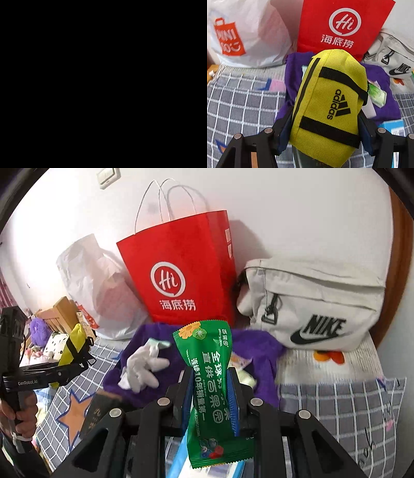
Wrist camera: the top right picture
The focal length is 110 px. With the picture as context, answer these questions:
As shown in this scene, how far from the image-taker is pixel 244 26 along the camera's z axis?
0.162m

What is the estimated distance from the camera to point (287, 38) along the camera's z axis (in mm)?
295

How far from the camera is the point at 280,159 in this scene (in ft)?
0.628

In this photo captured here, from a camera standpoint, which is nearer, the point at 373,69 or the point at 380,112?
the point at 380,112

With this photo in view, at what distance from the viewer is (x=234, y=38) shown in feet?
0.590

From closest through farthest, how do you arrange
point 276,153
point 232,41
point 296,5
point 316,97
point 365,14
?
point 276,153, point 316,97, point 232,41, point 365,14, point 296,5

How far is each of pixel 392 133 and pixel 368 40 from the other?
10.75 inches

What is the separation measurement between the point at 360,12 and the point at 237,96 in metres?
0.381

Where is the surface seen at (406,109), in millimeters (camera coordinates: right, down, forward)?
(390, 111, 324)

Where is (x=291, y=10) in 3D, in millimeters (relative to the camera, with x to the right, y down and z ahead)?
(-71, -240, 305)

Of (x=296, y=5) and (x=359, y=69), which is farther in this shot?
(x=296, y=5)

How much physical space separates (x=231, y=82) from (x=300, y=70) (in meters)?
0.210

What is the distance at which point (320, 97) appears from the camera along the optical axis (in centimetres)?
9.1

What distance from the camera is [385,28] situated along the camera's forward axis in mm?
284

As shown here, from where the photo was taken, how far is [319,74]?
0.095 m

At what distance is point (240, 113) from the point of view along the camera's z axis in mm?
231

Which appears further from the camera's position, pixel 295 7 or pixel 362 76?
pixel 295 7

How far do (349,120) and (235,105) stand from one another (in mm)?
274

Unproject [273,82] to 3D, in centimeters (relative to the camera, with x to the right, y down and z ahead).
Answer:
(-10.1, -0.2, 29.3)

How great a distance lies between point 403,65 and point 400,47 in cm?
8.6

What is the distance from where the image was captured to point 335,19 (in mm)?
239

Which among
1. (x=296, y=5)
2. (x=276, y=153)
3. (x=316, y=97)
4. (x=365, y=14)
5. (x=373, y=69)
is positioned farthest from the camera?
(x=373, y=69)

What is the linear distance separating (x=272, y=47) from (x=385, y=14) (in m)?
0.311
